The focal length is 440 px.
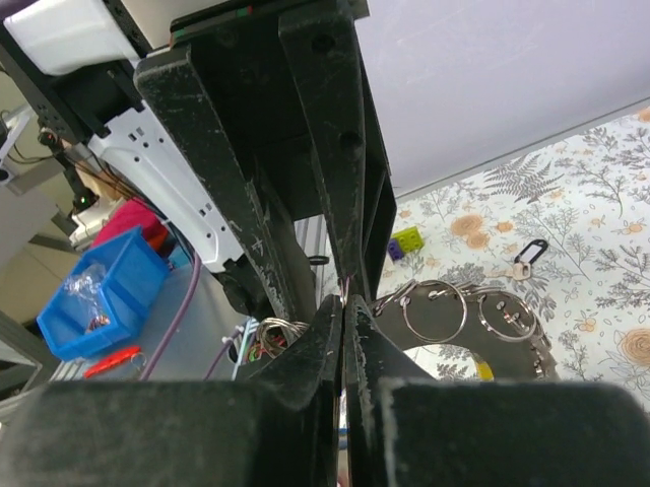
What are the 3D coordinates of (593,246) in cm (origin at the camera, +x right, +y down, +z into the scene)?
(30.1, 0.3, 47.5)

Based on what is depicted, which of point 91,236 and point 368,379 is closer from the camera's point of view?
point 368,379

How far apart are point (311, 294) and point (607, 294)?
37.3cm

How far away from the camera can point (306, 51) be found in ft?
0.455

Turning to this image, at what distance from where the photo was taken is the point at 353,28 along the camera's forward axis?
5.38 inches

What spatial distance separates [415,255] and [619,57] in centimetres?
46.7

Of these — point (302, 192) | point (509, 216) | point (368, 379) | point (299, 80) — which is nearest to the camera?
point (368, 379)

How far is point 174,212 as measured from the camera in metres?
0.490

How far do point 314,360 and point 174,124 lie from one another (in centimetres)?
10.3

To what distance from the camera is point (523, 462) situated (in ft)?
0.097

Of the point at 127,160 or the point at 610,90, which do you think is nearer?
the point at 127,160

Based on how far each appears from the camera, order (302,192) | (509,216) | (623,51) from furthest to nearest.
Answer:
(623,51) > (509,216) > (302,192)

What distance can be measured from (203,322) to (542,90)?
68.6 cm

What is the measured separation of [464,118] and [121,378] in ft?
2.381

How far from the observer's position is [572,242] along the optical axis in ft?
1.618

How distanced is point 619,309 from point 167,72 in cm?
44.1

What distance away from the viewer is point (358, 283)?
0.161 meters

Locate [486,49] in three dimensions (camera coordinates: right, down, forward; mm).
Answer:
(255, -306, 680)

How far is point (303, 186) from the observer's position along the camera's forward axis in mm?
197

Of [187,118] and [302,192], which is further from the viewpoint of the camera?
[302,192]

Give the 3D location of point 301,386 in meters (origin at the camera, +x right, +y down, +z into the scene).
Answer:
(-0.004, 0.024, 0.074)

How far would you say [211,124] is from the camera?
5.97 inches

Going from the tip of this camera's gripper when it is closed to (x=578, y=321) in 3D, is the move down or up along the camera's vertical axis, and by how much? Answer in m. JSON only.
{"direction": "down", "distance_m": 0.057}

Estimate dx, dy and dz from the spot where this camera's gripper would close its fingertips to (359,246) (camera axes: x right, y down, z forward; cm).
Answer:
(0.6, -1.9, 1.2)

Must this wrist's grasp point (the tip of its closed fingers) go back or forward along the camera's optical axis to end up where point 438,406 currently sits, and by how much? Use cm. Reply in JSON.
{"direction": "back", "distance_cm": 11.7}

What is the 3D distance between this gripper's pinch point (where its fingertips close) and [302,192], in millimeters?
69

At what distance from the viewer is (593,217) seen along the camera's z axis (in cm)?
50.5
